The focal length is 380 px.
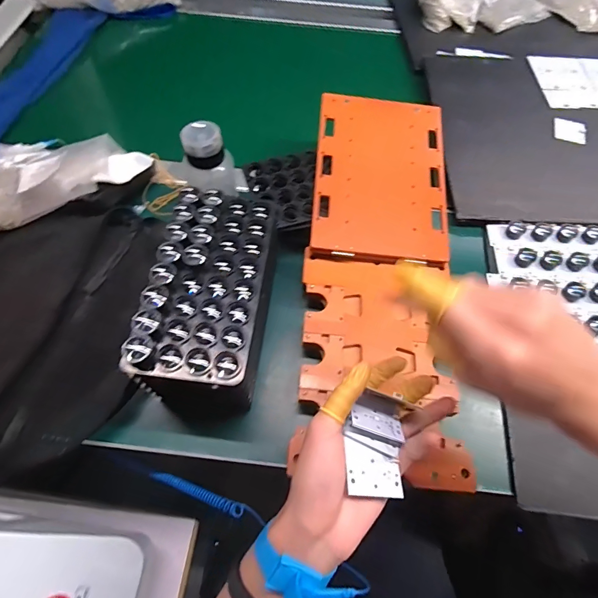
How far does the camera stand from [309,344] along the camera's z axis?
402 millimetres

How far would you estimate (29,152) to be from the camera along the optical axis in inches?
20.63

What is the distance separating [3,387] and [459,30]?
2.991 feet

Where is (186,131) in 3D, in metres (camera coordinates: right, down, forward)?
(-0.126, -0.187, 0.422)

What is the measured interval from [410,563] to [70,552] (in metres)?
0.383

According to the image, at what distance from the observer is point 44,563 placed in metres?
0.380

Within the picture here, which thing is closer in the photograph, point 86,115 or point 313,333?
point 313,333

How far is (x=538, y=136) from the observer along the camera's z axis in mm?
577

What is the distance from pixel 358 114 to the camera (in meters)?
0.495

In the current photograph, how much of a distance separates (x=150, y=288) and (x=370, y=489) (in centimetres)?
23.8

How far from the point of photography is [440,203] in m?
0.456

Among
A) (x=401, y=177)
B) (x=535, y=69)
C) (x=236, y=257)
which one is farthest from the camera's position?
(x=535, y=69)

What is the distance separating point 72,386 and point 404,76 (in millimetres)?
786

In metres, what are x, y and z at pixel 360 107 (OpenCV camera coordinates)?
(0.082, -0.254, 0.499)

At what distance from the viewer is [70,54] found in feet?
2.178

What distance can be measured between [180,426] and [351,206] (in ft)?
1.023

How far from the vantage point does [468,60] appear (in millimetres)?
658

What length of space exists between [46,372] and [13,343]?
0.043 m

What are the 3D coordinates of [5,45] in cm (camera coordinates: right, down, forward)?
(-53.4, -46.0, 68.3)

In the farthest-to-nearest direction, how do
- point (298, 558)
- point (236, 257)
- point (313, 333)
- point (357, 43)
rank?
point (357, 43) > point (313, 333) > point (236, 257) > point (298, 558)

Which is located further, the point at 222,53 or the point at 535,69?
the point at 222,53

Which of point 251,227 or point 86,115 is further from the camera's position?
point 86,115

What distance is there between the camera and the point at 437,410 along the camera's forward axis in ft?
0.935
